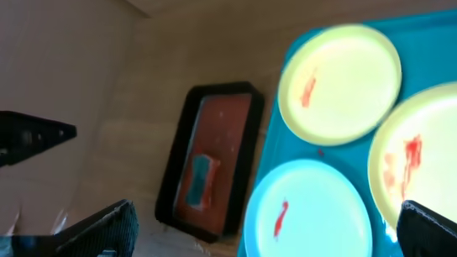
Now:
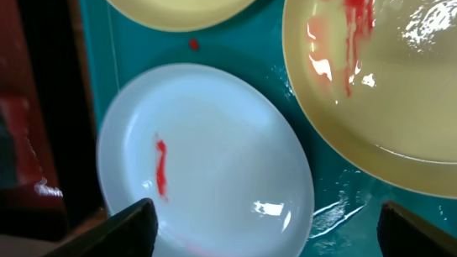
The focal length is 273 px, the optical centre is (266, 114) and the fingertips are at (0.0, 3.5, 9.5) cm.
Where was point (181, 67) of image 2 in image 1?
[310, 162]
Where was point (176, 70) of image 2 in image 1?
[307, 163]
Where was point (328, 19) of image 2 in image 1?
[396, 155]
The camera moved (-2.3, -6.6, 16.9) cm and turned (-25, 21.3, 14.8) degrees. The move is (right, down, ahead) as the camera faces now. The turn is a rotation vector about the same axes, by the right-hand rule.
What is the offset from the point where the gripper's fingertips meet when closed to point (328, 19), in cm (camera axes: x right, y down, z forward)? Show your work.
In image 1: (396, 155)
Lens distortion: small
Corrected for the turn = (396, 155) rotated by (25, -21.3, -14.8) degrees = (279, 14)
Parallax in x = 279 − 328 = -49 px
Pixels from centre = 279 − 266 = 13 px
Depth = (focal length × move right − pixels from centre × move ahead) / parallax = (273 × (-2.3) − 13 × 16.9) / (-49) = (-627.9 − 219.7) / (-49) = -847.6 / (-49) = 17.3 cm
Right of the camera = (x − centre x) × depth / focal length = (328 − 266) × 17.3 / 273 = 3.9 cm
Down from the camera = (y − centre y) × depth / focal length = (19 − 114) × 17.3 / 273 = -6.0 cm
From the fingertips = (right, down, depth) − fingertips = (3.9, -6.0, 17.3) − (0.0, 3.5, 9.5) = (3.9, -9.5, 7.8) cm
Would the fingertips close on that exact spot? no
